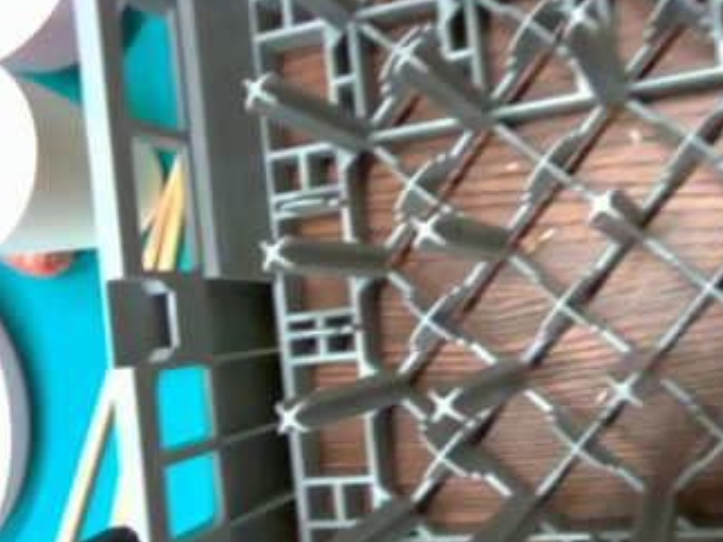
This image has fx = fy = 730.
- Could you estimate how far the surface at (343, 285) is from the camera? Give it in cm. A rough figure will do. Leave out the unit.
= 33
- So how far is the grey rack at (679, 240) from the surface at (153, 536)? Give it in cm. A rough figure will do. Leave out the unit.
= 22
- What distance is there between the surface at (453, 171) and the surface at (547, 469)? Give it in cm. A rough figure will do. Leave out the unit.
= 13
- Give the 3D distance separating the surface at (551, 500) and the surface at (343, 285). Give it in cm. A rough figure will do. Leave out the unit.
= 13
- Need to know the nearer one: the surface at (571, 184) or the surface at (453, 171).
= surface at (571, 184)
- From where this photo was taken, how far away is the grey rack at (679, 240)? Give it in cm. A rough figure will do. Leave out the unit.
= 27
